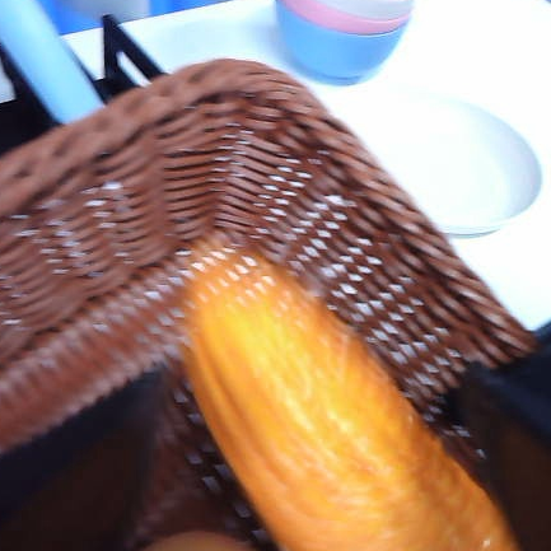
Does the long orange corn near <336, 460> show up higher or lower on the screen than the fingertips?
lower

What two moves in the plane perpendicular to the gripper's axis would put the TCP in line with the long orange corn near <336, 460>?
right by 7 mm, then down by 64 mm

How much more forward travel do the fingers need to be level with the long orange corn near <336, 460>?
53 mm

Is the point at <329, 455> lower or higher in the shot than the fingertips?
lower

